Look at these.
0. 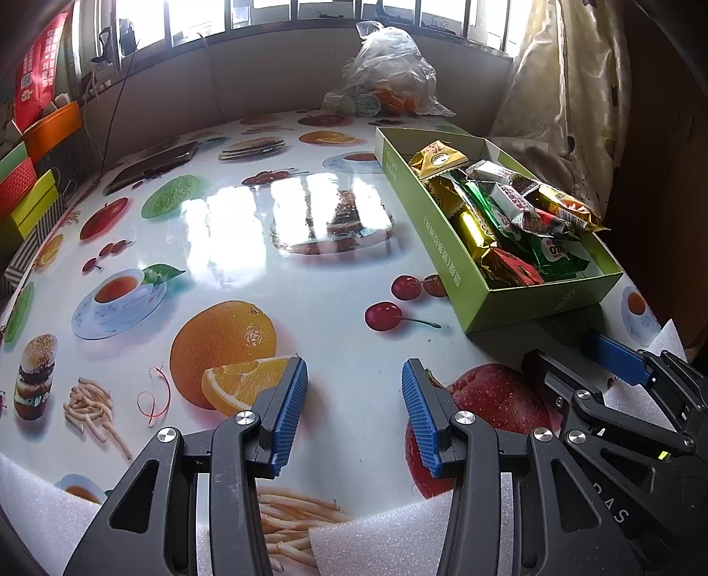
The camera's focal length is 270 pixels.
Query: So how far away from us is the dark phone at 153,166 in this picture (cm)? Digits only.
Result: 29.3
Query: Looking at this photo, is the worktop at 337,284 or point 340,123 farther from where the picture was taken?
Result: point 340,123
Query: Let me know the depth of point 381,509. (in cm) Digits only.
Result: 8.8
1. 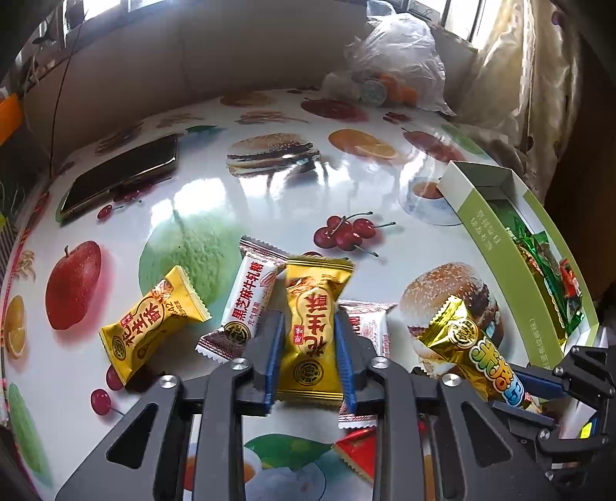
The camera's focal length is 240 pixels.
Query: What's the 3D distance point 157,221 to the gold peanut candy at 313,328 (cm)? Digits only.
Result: 14.9
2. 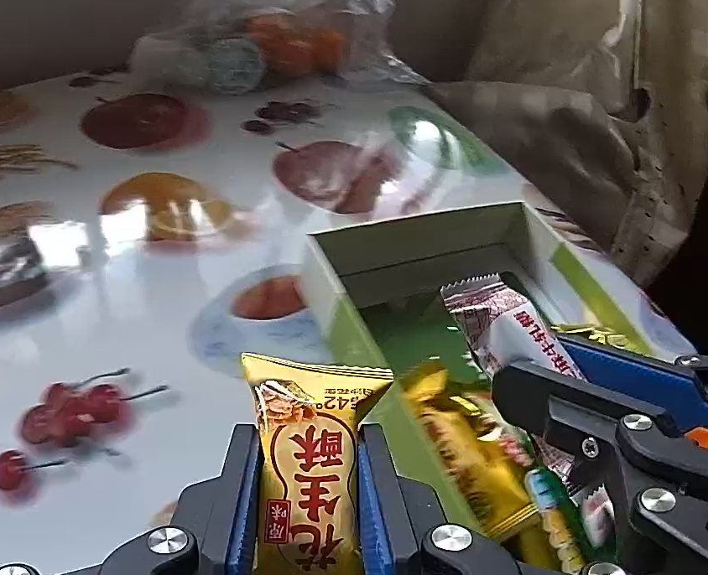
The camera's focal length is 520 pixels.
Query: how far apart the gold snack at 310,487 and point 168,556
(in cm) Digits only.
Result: 3.9
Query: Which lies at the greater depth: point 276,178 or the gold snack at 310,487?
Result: point 276,178
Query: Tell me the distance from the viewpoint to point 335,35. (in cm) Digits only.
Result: 38.3
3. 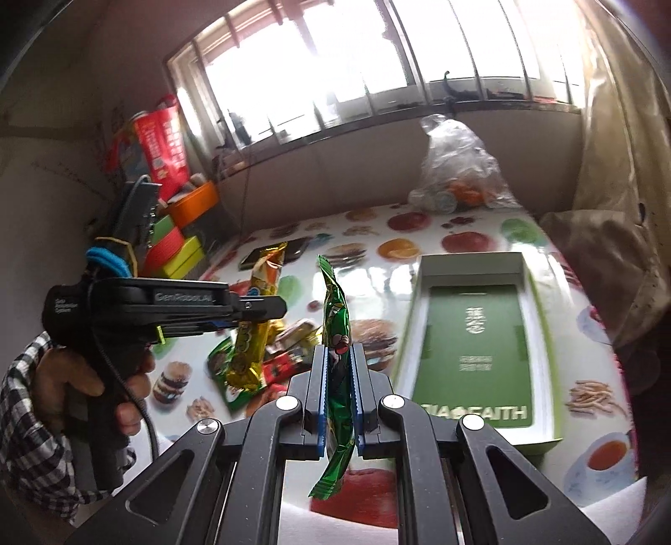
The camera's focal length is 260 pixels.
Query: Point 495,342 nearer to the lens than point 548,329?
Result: No.
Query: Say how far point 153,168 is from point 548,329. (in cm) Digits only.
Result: 91.5
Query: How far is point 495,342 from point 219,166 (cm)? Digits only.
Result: 87.1
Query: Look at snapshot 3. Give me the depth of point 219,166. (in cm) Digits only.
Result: 72.9
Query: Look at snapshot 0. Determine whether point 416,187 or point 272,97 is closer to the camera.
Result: point 416,187
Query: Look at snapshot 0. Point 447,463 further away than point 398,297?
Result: No.
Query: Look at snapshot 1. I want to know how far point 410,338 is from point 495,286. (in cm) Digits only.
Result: 10.4
